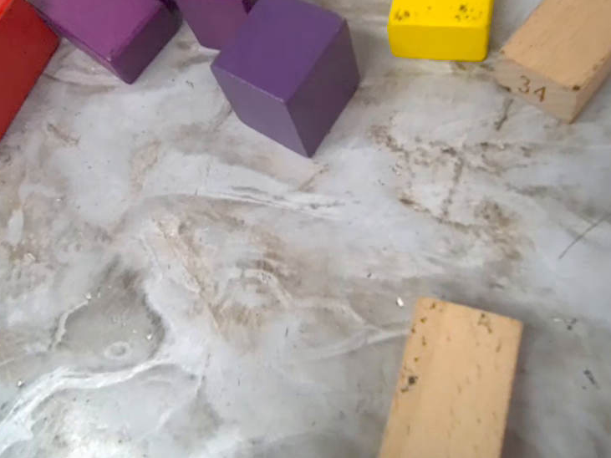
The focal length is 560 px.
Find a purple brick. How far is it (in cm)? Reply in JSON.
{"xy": [285, 71], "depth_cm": 15.6}
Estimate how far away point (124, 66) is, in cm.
20.4
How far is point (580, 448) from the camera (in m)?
0.127
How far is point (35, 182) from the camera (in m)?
0.206
